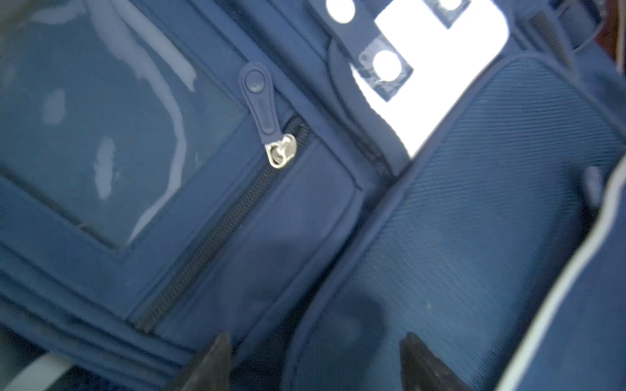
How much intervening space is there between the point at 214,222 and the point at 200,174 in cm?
2.2

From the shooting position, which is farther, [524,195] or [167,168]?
[524,195]

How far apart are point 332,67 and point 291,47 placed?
21mm

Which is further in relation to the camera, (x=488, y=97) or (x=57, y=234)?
(x=488, y=97)

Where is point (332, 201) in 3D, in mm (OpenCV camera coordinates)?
(10, 1, 110)

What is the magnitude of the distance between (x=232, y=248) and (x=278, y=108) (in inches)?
2.63

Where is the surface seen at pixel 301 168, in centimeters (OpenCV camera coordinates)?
(-0.5, -1.5, 10.8)

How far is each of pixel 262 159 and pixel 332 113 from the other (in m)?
0.041

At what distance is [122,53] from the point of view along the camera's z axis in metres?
0.097

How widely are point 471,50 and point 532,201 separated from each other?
8.6cm

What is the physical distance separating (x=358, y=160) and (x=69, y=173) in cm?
12.7

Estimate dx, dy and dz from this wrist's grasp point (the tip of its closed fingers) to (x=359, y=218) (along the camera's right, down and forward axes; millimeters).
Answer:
(24, -42, 17)

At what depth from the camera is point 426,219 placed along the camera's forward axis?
109 mm

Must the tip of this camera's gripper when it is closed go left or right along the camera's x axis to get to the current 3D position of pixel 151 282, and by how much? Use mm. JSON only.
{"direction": "left", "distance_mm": 72}

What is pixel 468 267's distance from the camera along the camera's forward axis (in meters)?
0.113

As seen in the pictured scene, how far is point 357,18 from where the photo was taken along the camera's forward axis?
0.105m

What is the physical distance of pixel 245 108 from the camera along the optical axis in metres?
0.105

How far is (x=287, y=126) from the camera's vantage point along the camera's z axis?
0.353ft

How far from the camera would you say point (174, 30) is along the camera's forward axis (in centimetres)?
10.0

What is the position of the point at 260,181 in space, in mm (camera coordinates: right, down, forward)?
(-25, -9, 105)

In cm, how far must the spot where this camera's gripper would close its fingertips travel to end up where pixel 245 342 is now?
3.7

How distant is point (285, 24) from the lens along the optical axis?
104 millimetres

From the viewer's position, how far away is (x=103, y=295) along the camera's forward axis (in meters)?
0.093

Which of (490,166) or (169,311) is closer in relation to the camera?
(169,311)
